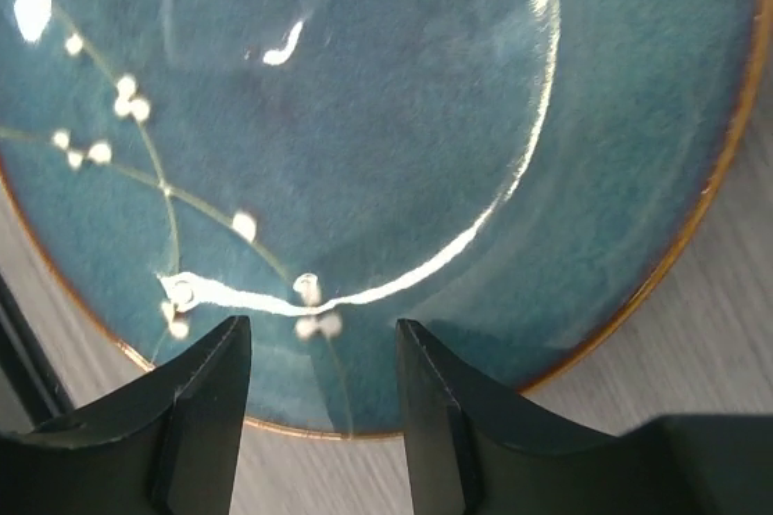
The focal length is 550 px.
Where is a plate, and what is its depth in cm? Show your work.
Pixel: (324, 135)
Endpoints: (7, 186), (714, 186)
Size in pixels = 714 - 7 = 707 px
Real size ≈ 20.7 cm
Distance from the camera = focal length × real size / size in pixels = 550 × 20.7 / 707 = 16.1 cm
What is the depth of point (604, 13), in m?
0.121
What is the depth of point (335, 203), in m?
0.158
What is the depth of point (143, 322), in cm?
18.7
